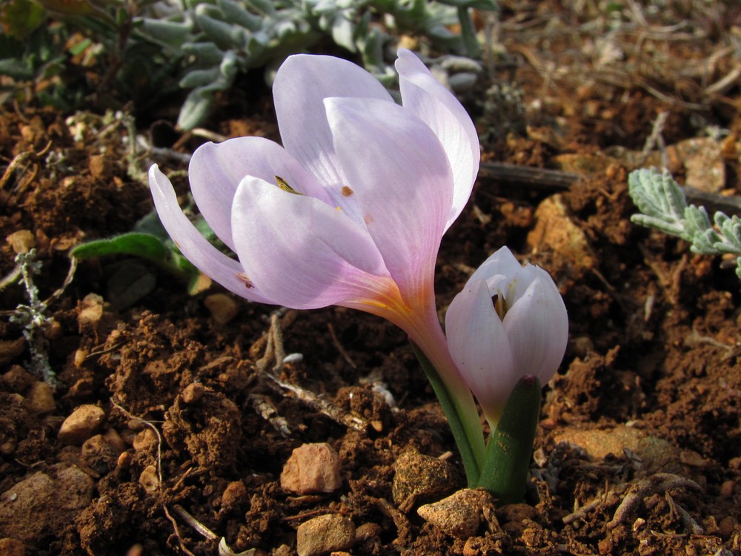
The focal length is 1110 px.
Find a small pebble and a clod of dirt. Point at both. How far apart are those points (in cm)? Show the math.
Small pebble: at (457, 512), depth ≈ 16.5 cm
Clod of dirt: at (624, 441), depth ≈ 19.1 cm
Offset across the image ≈ 3.1 cm
Depth offset = 19.1 − 16.5 = 2.6 cm
Total distance = √(offset across the image² + depth offset²) = √(3.1² + 2.6²) = 4.0 cm
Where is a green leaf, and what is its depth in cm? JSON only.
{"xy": [512, 444], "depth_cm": 16.3}
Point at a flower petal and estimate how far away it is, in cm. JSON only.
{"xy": [396, 184], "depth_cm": 14.7}
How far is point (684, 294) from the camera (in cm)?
22.9
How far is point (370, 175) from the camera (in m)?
0.146
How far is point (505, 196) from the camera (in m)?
0.251
